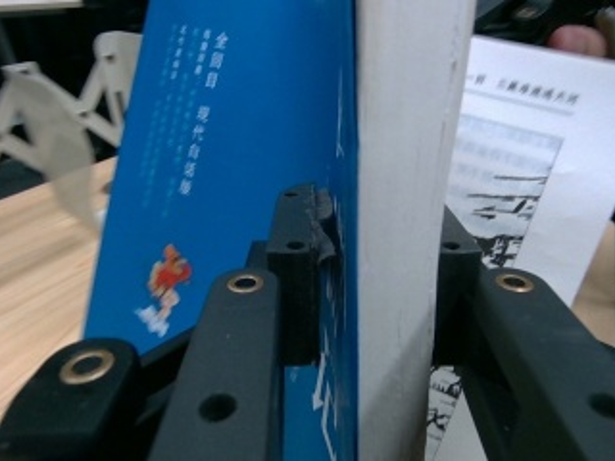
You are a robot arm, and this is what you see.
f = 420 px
**Question:** If I'm looking through this camera, how far away is the surface at (416, 244)? Answer in centimeters.
**Answer:** 6.9

**Question:** If I'm looking through this camera, how far away is the surface at (381, 327)? Answer in centimeters.
**Answer:** 7.2

**Question:** If I'm looking through this camera, how far away is the surface at (293, 294)? Answer in centimeters.
**Answer:** 8.1

**Question:** If I'm looking through this camera, how far away is the surface at (91, 235)? Answer in centimeters.
**Answer:** 42.2

